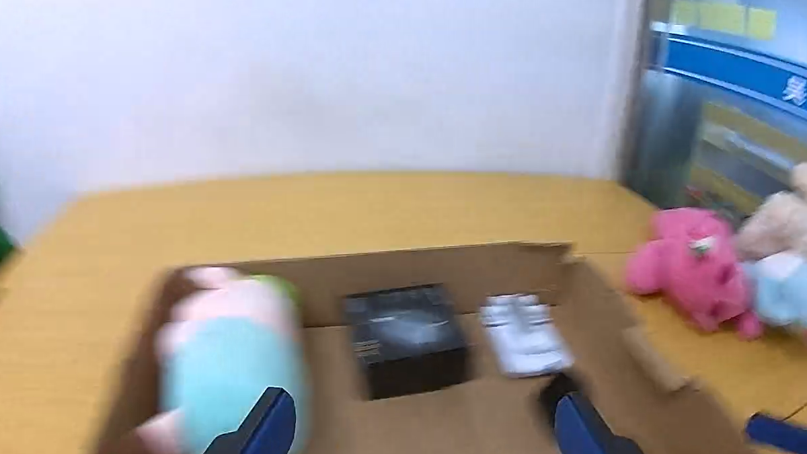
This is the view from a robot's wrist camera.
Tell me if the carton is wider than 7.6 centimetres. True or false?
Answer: true
